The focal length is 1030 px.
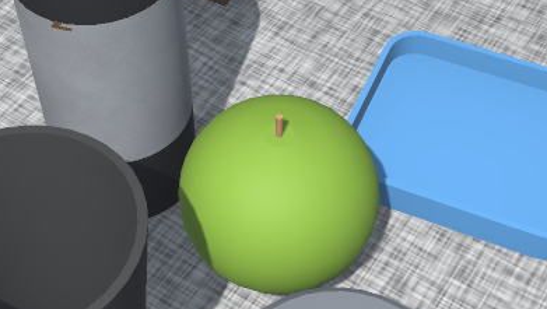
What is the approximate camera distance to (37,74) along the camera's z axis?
1.228 feet

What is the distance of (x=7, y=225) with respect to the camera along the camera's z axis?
344mm

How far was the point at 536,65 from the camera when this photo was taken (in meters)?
0.463

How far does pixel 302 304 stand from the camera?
0.364 metres

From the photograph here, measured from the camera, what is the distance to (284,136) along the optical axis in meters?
0.366

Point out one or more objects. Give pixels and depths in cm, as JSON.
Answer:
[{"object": "tray", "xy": [486, 141], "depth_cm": 45.1}, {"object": "cup", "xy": [27, 270], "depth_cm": 36.2}]

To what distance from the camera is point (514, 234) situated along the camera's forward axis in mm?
411

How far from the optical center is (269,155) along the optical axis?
361mm
